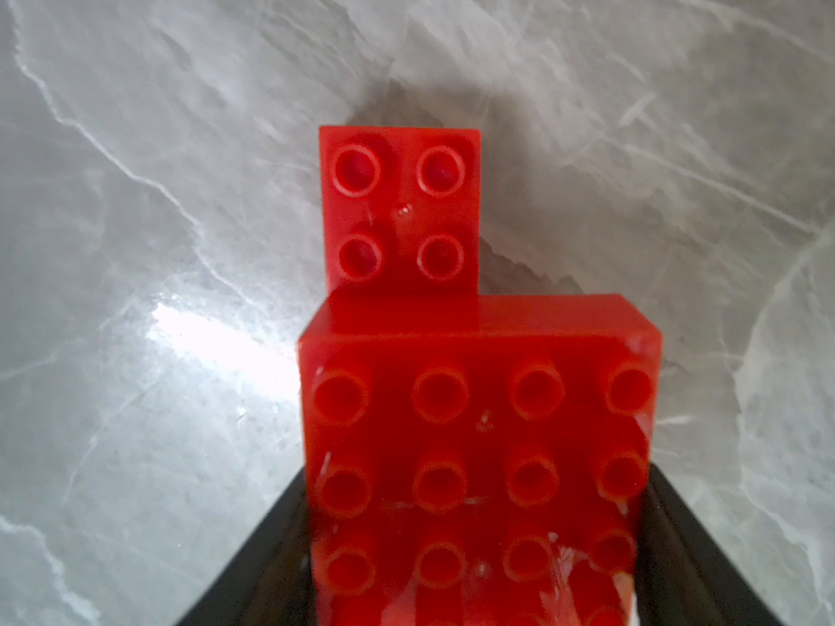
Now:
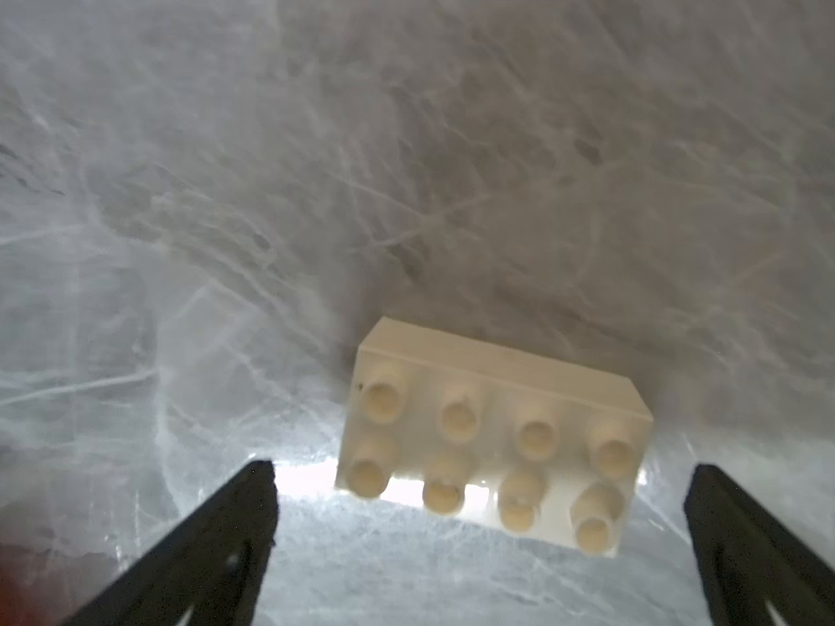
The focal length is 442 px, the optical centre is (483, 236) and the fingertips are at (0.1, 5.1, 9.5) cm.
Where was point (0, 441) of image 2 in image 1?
[657, 205]
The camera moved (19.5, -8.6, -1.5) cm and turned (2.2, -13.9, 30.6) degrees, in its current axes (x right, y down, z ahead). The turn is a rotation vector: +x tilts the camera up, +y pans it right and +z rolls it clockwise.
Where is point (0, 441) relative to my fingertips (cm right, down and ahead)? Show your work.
In image 1: (657, 205)
Lens distortion: small
Corrected for the turn = (657, 205) rotated by (-2.2, 13.9, -30.6) degrees = (747, 94)
Disparity in x = 747 - 0 = 747 px
Pixels from centre = 747 - 483 = 264 px
Depth = (focal length * move right - pixels from centre * move ahead) / disparity = (442 * 19.5 - 264 * (-1.5)) / 747 = (8619 - (-396)) / 747 = 9015 / 747 = 12.1 cm
Right of the camera: about -13.3 cm
Down from the camera: about 5.3 cm
From the fingertips = (right, down, depth) - fingertips = (-13.3, 5.3, 12.1) - (0.1, 5.1, 9.5) = (-13.4, 0.2, 2.6) cm
Is that point where the fingertips would close? no
